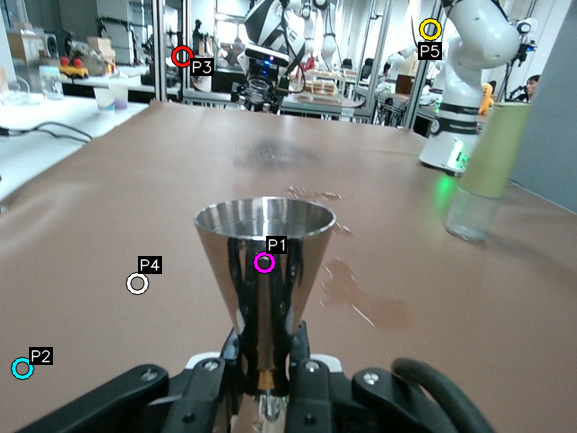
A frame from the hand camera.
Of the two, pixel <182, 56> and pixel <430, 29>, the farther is pixel <182, 56>.
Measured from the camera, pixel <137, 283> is 40.6 cm away.
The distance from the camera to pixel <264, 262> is 9.7 cm.
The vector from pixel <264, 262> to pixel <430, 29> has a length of 176.7 cm.
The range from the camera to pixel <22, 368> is 28.8 cm.
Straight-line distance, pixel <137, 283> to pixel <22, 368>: 13.5 cm.
